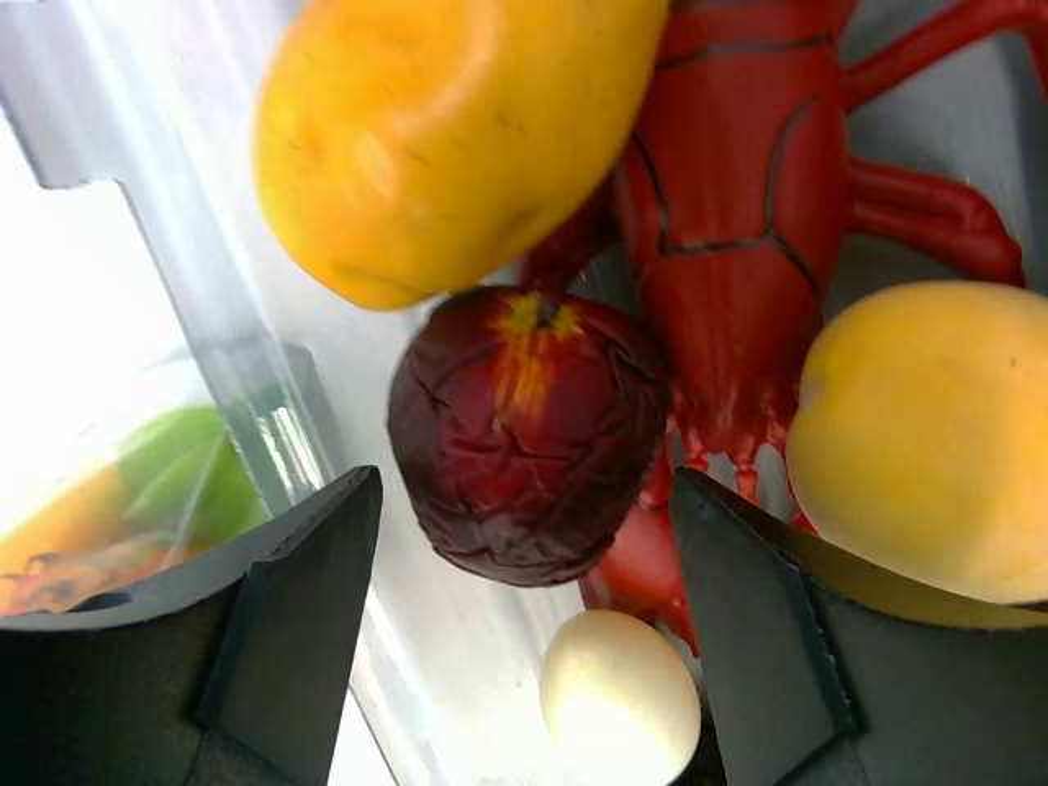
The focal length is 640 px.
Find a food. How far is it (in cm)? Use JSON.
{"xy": [529, 397], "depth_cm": 12.3}
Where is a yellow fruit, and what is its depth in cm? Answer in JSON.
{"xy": [434, 131], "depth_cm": 10.0}
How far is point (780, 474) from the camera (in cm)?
16.8
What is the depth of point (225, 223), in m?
0.233
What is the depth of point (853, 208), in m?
0.143
